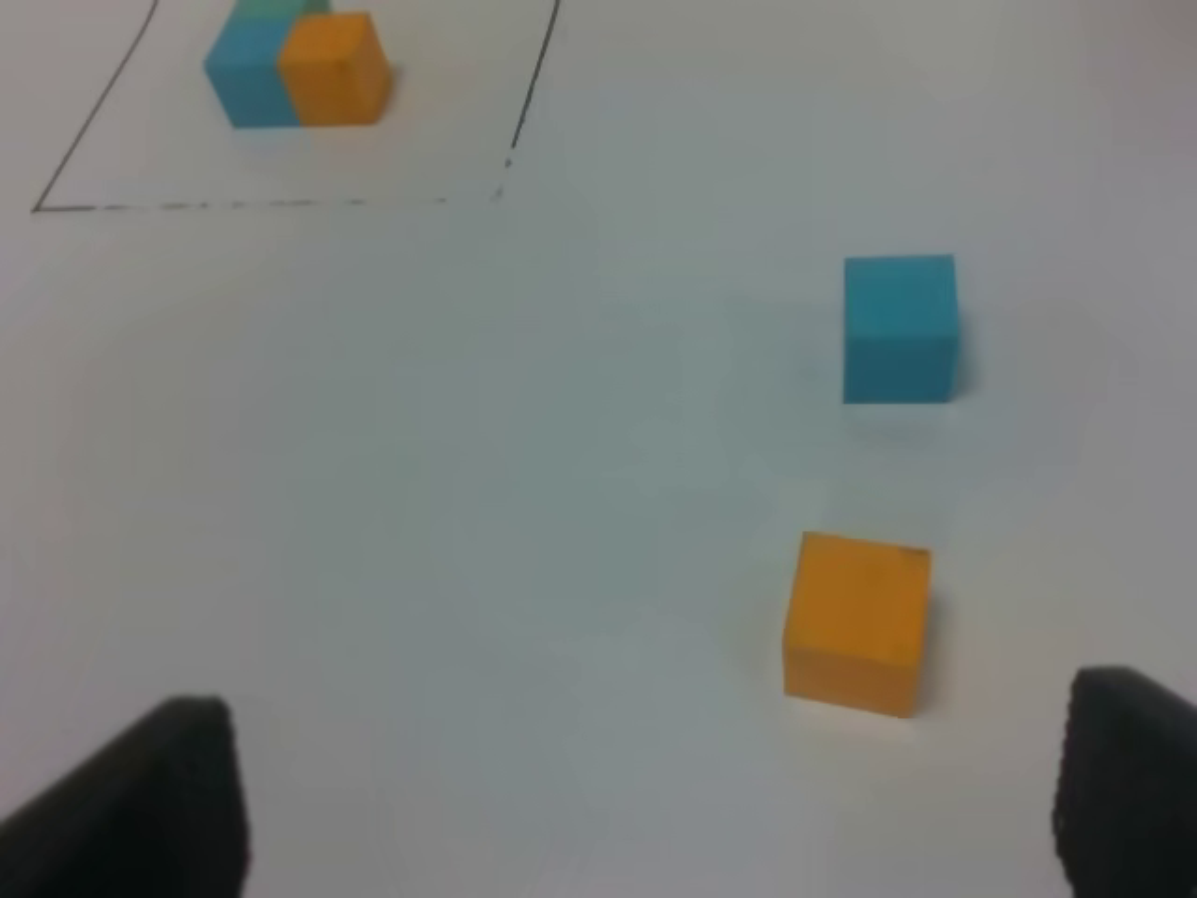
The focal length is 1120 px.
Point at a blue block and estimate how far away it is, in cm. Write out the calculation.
Position in the image: (898, 328)
Edge pixels: (902, 257), (902, 403)
Apparent size = 403 − 257 = 146 px
True size ≈ 5.5 cm
Depth = focal length × true size ÷ apparent size = 1120 × 5.5 ÷ 146 = 42.2 cm
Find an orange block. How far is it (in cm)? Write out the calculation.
Position in the image: (859, 623)
Edge pixels: (844, 705), (869, 541)
Apparent size = √((869 − 844)² + (705 − 541)²) = 166 px
True size ≈ 5.4 cm
Depth = focal length × true size ÷ apparent size = 1120 × 5.4 ÷ 166 = 36.4 cm
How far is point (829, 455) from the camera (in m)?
0.43
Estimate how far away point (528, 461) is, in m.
0.45
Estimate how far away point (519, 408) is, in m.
0.47
